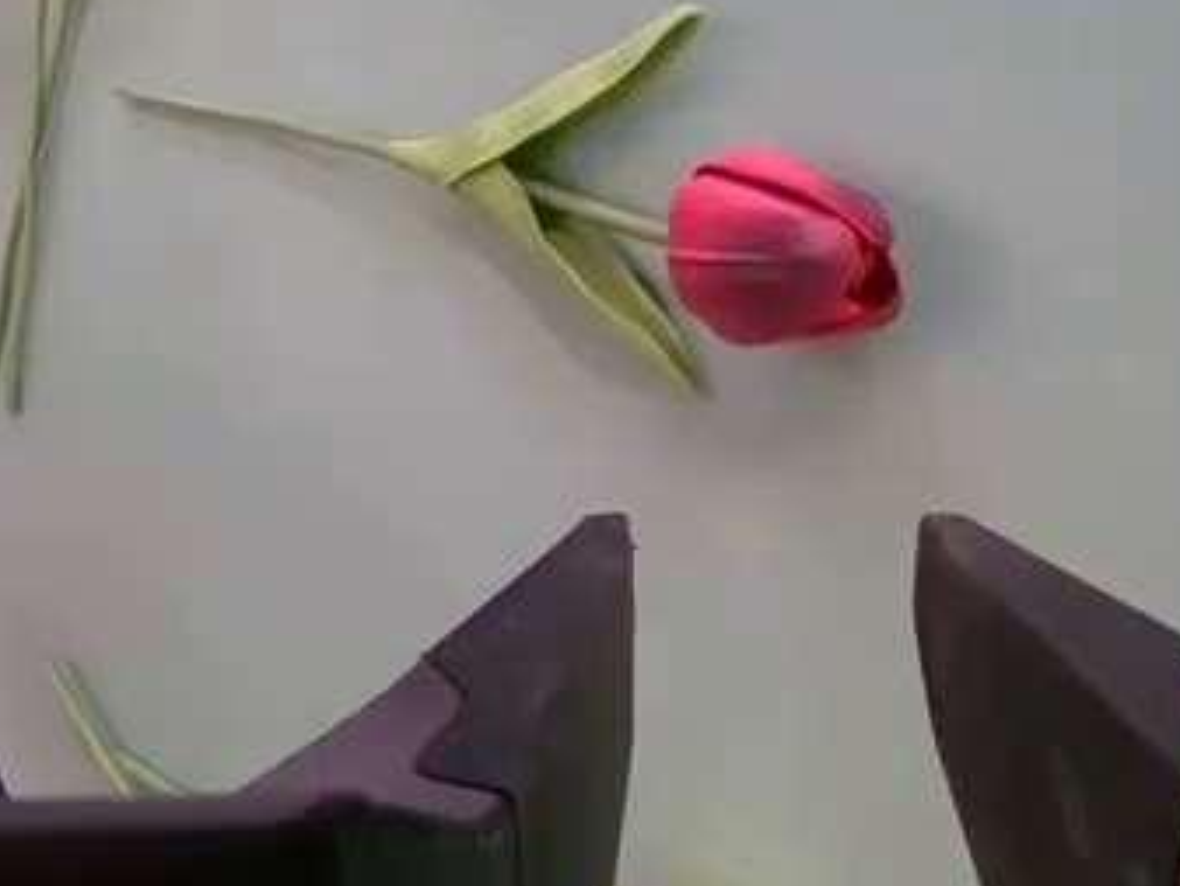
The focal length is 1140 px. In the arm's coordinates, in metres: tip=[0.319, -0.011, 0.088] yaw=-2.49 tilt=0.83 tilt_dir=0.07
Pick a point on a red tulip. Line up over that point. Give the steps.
Red tulip: at (779, 250)
Going straight down, the gripper lands at: (1154, 513)
Gap right in the picture ≈ -0.048 m
Gap up in the picture ≈ 0.042 m
Picture right, in the arm's axes = (cos(yaw), sin(yaw)) = (cos(-2.49), sin(-2.49)) = (-0.795, -0.606)
Picture up, in the arm's axes = (-sin(yaw), cos(yaw)) = (0.606, -0.795)
Move = gap right · picture right + gap up · picture up = -0.048 · (-0.795, -0.606) + 0.042 · (0.606, -0.795) = (0.064, -0.004) m
Goal = tip + move = (0.319, -0.011) + (0.064, -0.004) = (0.383, -0.015) m
Length of the move = √(0.064² + (-0.004)²) = 0.064 m
Lined up already (within 0.02 m)? 0.064 ≥ 0.02, so no
